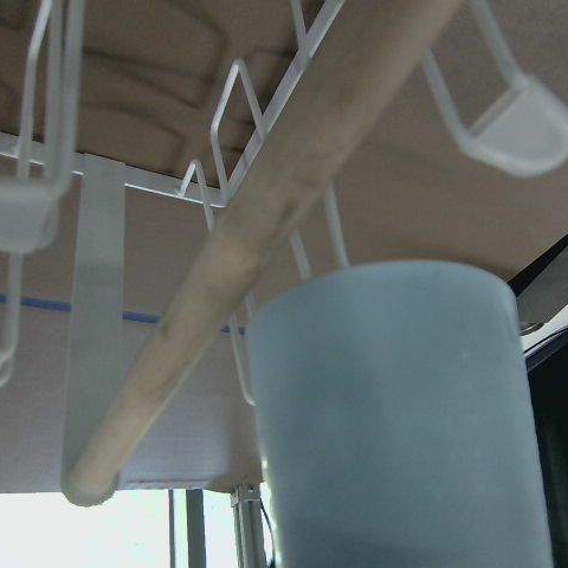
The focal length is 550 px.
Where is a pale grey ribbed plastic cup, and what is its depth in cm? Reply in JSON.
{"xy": [393, 407], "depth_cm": 11.0}
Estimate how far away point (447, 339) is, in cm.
11.7
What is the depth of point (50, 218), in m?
0.11
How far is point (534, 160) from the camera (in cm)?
12.5
